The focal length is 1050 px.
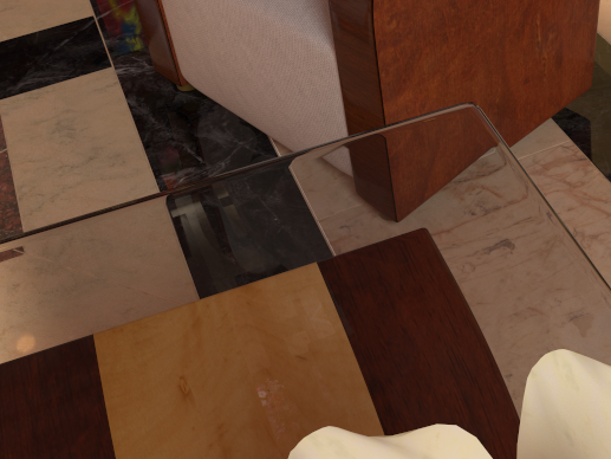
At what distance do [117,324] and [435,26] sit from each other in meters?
0.73

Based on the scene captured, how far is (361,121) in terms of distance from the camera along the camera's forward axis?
1635 mm

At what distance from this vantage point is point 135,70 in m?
2.28

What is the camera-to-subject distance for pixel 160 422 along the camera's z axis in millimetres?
963

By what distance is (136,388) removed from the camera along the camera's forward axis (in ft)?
3.27

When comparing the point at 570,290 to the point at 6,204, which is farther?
the point at 6,204

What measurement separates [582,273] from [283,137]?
951 mm

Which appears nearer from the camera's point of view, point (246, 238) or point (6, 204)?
point (246, 238)

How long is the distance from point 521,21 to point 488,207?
2.28ft

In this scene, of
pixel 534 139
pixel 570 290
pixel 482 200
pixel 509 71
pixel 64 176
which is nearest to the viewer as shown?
pixel 570 290

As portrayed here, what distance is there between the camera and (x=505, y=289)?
3.31ft

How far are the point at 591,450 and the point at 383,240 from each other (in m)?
0.70

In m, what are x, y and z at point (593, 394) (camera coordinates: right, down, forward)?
(0.11, 0.06, 0.39)

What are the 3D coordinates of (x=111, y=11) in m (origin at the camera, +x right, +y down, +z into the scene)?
(-0.45, -0.51, 2.47)

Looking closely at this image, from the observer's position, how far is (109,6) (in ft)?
8.18

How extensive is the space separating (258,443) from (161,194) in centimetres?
36

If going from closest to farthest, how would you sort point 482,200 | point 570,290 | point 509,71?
point 570,290 < point 482,200 < point 509,71

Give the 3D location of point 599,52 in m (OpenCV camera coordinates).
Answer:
(0.60, -0.36, 2.08)

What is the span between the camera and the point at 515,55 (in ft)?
5.64

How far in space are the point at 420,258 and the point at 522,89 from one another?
0.82 m

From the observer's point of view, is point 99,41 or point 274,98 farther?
point 99,41

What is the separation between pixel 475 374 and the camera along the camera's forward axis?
94cm

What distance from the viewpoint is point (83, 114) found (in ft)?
7.17
